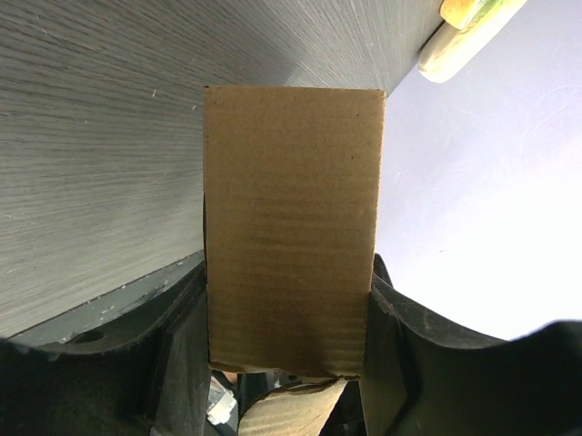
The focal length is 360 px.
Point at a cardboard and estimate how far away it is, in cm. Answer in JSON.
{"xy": [292, 153], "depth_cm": 10.4}
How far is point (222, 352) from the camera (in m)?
0.12
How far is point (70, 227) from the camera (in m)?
0.18
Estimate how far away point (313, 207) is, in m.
0.11
